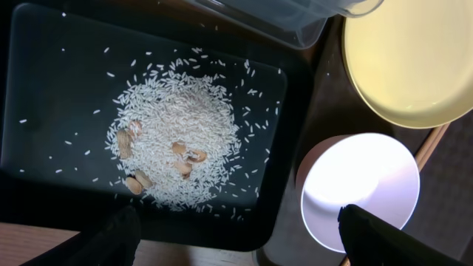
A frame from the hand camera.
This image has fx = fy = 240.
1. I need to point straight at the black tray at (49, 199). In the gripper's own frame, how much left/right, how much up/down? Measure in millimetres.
You'd move 182 mm to the left and 87 mm down.
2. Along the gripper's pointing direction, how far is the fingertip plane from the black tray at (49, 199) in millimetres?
About 108 mm.
